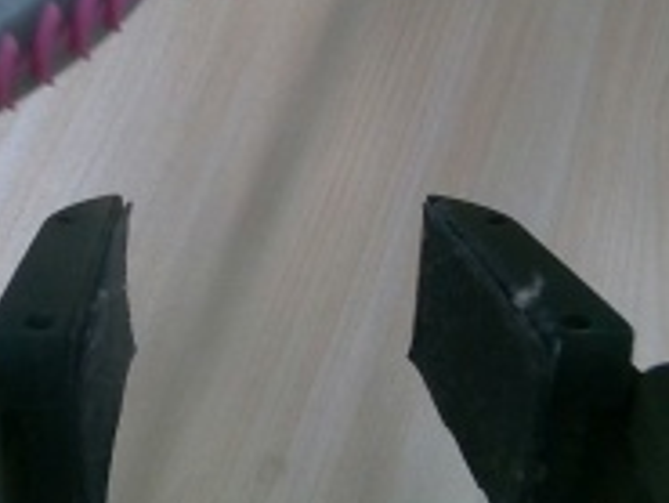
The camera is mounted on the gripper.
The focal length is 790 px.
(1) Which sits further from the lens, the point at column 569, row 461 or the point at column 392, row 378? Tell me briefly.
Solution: The point at column 392, row 378, by depth.
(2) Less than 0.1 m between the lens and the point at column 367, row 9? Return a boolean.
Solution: False
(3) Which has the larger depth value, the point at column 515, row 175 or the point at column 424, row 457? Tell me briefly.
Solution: It would be the point at column 515, row 175.
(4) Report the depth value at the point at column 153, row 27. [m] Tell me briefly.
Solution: Around 0.182 m.
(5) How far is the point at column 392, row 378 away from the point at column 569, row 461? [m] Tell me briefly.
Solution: Around 0.094 m.
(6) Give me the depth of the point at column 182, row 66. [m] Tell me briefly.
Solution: 0.181 m, roughly.
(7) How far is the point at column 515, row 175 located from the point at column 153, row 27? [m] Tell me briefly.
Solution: Just about 0.094 m.
